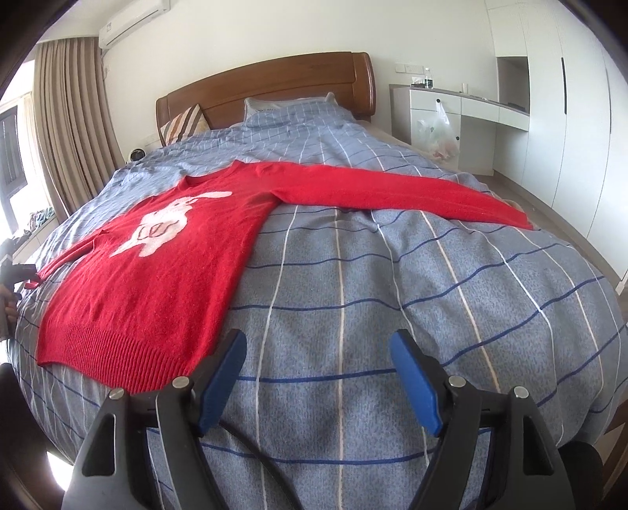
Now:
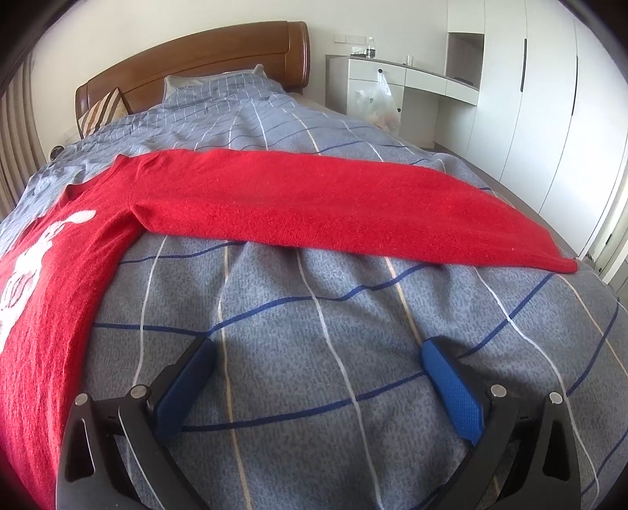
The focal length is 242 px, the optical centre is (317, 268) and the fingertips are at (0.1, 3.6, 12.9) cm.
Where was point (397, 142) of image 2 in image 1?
[433, 165]
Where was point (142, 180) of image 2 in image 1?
[265, 178]
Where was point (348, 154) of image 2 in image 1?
[402, 172]
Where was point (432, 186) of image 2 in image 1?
[446, 188]
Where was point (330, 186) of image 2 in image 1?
[390, 187]
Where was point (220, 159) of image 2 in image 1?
[323, 171]
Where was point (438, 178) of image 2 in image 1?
[450, 185]
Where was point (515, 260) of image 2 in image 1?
[484, 218]
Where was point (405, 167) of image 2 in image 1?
[432, 179]
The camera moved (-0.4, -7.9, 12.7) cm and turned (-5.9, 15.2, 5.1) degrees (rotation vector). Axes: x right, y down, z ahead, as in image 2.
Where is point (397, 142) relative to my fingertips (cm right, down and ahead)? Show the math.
Same point in image 1: (433, 165)
Lens distortion: too large to triangulate
Estimated depth ≈ 22.4 cm
Right of the camera ≈ 8.5 cm
Down from the camera ≈ -13.5 cm
From the fingertips = (right, down, depth) − fingertips = (8.5, -13.5, 22.4) − (0.1, 3.6, 12.9) = (8.4, -17.1, 9.5) cm
Would closing now pinch that exact spot? no
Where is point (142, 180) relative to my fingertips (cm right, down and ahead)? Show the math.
Same point in image 1: (265, 178)
Lens distortion: too large to triangulate
Estimated depth ≈ 19.8 cm
Right of the camera ≈ -18.9 cm
Down from the camera ≈ -9.6 cm
From the fingertips = (right, down, depth) − fingertips = (-18.9, -9.6, 19.8) − (0.1, 3.6, 12.9) = (-19.0, -13.2, 6.9) cm
Would closing now pinch that exact spot? no
